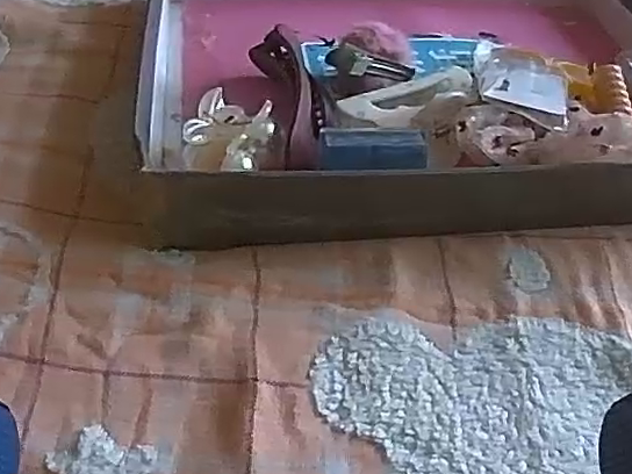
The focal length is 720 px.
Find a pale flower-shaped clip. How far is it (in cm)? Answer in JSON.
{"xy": [224, 137], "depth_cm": 29.3}
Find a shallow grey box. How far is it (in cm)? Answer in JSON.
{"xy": [199, 210], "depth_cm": 27.0}
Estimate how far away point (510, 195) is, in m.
0.284
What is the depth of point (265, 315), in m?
0.261
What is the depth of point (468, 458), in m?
0.227
